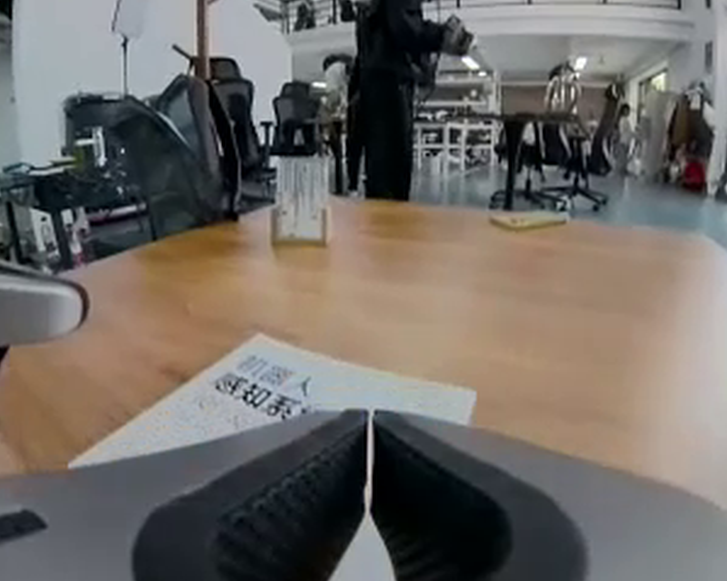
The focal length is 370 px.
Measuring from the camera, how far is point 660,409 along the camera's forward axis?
0.746ft

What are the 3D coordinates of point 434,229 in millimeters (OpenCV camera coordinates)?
(130, -110, 663)

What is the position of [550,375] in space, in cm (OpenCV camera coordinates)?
(14.9, 7.1, 27.8)

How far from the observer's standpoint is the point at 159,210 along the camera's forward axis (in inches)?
37.23

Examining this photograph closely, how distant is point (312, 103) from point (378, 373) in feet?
12.395

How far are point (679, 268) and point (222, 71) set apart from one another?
253.1 centimetres

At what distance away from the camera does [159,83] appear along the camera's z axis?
288.2 cm

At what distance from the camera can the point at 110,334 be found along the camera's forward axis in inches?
13.05

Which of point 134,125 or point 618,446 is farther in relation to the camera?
point 134,125

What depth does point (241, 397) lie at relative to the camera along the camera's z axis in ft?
0.822

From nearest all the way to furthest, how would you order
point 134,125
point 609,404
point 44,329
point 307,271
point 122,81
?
1. point 44,329
2. point 609,404
3. point 307,271
4. point 134,125
5. point 122,81

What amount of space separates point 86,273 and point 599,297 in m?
0.695

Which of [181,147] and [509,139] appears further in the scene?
[509,139]

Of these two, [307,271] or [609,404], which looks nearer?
[609,404]

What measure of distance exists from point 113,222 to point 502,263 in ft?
9.501

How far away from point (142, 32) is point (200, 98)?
2.193m

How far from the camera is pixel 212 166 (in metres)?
0.812

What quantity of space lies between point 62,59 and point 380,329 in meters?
3.388

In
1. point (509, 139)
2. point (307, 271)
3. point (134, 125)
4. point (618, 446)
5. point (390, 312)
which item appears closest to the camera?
point (618, 446)

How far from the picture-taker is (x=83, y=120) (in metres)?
2.259

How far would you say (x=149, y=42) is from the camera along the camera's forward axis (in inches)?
104.69

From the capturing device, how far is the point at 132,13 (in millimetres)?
1849

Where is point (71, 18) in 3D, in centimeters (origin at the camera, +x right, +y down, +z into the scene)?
(-232.8, -203.8, 194.2)
